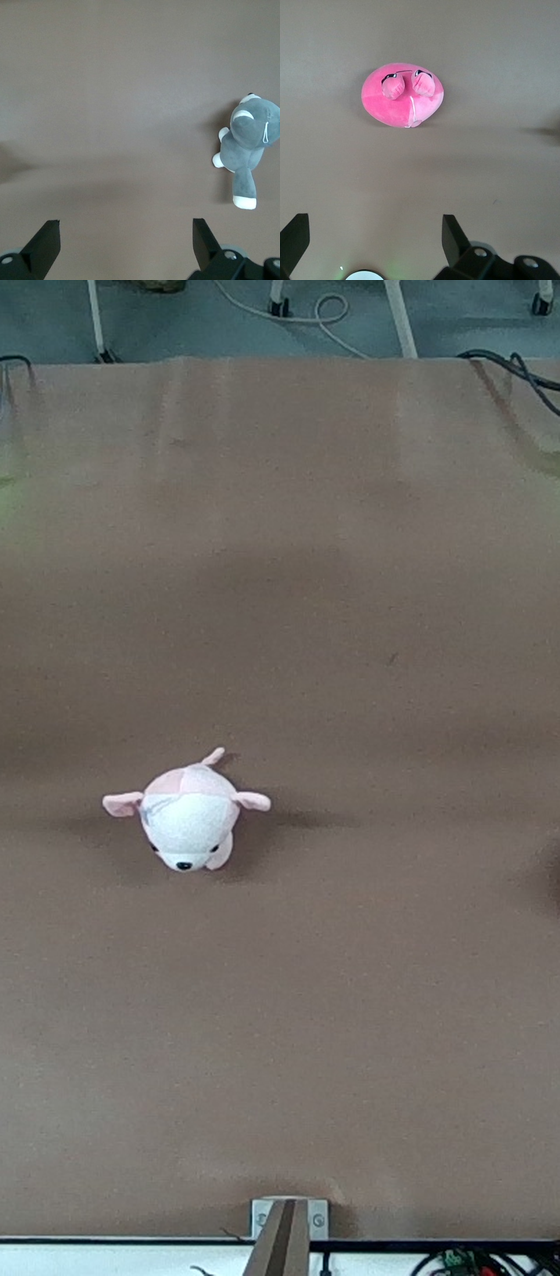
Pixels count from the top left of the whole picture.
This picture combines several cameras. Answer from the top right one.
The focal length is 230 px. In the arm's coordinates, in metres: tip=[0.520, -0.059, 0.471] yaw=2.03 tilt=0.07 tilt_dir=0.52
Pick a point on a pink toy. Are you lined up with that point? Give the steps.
Pink toy: pixel (402, 95)
Where the gripper would land: (385, 138)
Offset right in the picture ≈ 0.041 m
Offset up in the picture ≈ 0.110 m
Picture right, in the arm's axes = (cos(yaw), sin(yaw)) = (cos(2.03), sin(2.03)) = (-0.443, 0.896)
Picture up, in the arm's axes = (-sin(yaw), cos(yaw)) = (-0.896, -0.443)
Move = offset right · picture right + offset up · picture up = 0.041 · (-0.443, 0.896) + 0.110 · (-0.896, -0.443) = (-0.117, -0.012) m
New position = tip + move = (0.520, -0.059) + (-0.117, -0.012) = (0.403, -0.071) m
Distance to move = √((-0.117)² + (-0.012)²) = 0.118 m
Lined up (within 0.02 m)? 0.118 ≥ 0.02, so no
